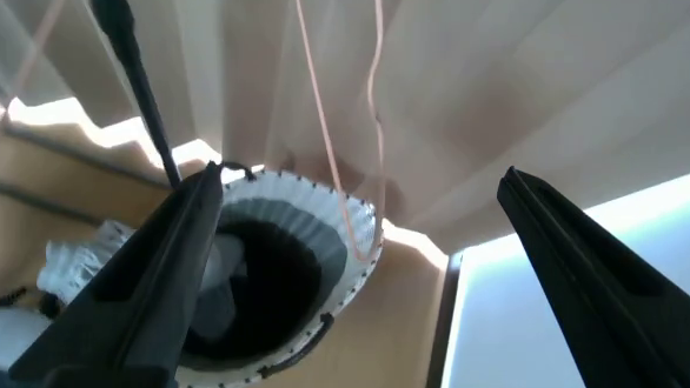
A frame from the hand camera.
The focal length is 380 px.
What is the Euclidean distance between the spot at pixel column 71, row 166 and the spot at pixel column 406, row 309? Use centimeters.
Looks like 106 centimeters.
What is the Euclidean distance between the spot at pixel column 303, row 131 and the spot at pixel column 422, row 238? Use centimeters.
Looks like 58 centimeters.
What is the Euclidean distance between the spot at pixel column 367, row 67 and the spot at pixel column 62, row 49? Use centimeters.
Looks like 66 centimeters.
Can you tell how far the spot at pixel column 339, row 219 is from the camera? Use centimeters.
The spot at pixel column 339, row 219 sits about 84 centimeters away.
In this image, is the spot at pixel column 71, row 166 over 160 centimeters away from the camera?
Nope
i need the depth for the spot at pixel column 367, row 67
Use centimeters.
That's 60 centimeters.
